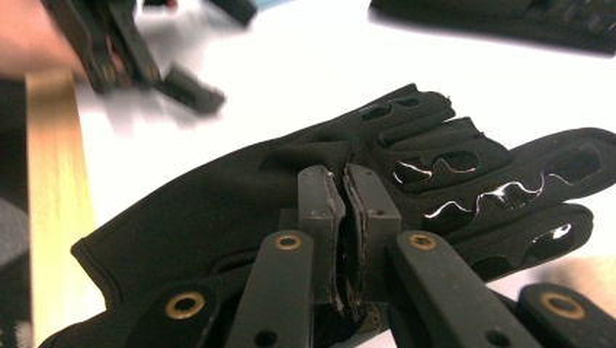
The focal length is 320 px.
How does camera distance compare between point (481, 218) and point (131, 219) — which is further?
point (131, 219)

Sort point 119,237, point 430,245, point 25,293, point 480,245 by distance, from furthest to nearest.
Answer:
point 25,293, point 119,237, point 480,245, point 430,245

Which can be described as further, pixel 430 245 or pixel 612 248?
pixel 612 248

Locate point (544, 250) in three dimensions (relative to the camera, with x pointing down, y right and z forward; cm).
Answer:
(2.9, 8.8, 11.7)

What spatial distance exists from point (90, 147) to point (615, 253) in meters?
0.31

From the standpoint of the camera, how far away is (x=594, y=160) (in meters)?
0.14

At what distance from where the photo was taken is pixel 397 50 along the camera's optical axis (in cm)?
24.2

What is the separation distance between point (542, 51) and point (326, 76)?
16.1 cm

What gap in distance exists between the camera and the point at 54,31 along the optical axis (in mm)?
187

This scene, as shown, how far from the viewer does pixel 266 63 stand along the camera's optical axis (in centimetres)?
24.5

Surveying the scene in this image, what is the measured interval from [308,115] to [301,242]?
155 millimetres

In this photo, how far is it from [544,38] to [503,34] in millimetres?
28

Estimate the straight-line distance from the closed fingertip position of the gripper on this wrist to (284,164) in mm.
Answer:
49

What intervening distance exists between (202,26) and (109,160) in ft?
0.47

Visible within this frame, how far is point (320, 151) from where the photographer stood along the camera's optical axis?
0.493 ft

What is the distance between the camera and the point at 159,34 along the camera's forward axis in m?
0.27

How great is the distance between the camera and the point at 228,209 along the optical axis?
145 mm

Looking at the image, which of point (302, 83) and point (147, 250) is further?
point (302, 83)

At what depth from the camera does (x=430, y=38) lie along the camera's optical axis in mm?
246

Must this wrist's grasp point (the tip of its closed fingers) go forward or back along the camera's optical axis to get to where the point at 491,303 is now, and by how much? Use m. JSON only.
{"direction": "back", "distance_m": 0.061}

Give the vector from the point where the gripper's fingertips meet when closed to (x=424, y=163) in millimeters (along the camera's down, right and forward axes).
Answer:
(-11, 45, 32)

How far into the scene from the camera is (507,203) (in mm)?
127

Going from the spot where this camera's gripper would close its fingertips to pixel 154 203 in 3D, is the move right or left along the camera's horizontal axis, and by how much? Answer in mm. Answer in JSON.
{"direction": "left", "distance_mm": 83}

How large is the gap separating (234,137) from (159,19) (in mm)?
159

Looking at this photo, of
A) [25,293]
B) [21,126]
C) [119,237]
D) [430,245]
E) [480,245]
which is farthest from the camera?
[21,126]

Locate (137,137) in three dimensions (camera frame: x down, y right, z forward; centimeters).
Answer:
(-2.5, -11.7, 21.6)

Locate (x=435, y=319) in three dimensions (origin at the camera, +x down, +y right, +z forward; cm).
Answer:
(2.4, 2.1, 5.1)
